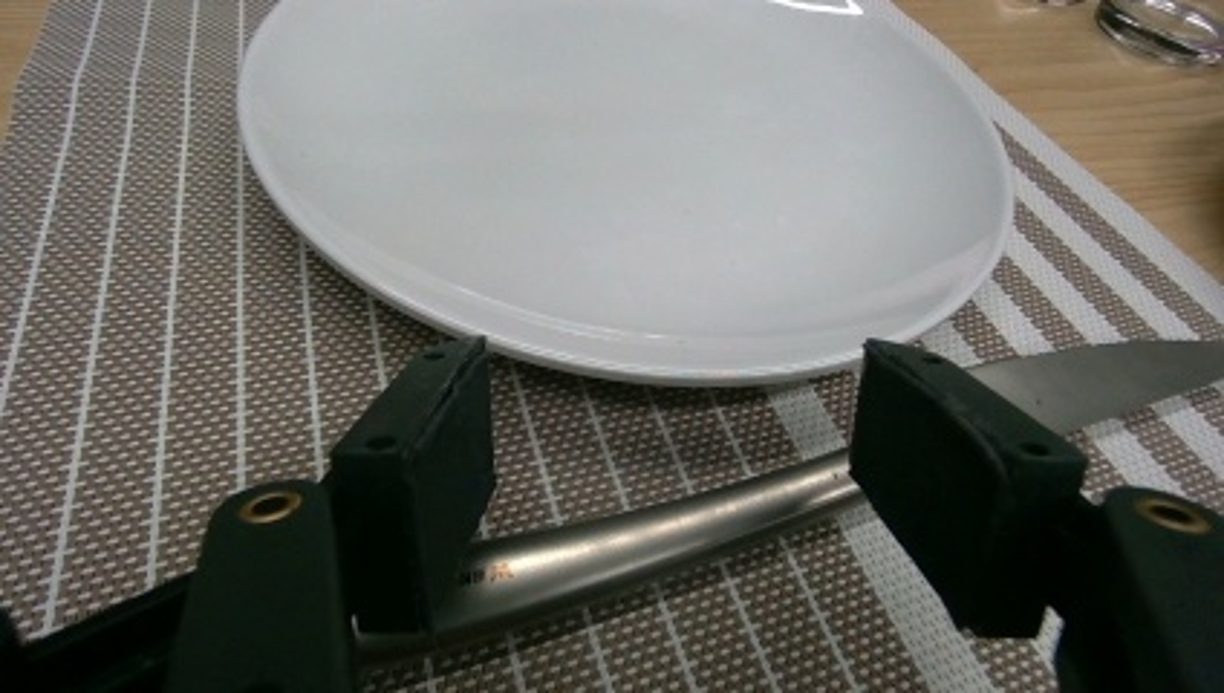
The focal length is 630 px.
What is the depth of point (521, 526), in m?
0.110
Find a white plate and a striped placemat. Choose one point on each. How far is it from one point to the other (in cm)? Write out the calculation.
White plate: at (674, 192), depth ≈ 16.4 cm
Striped placemat: at (197, 353), depth ≈ 12.3 cm
Offset across the image ≈ 10.7 cm
Depth offset = 16.4 − 12.3 = 4.1 cm
Straight-line distance = √(offset across the image² + depth offset²) = √(10.7² + 4.1²) = 11.5 cm
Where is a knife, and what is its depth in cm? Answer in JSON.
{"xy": [541, 570], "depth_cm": 9.9}
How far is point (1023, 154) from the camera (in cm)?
20.8
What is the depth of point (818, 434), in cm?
13.0
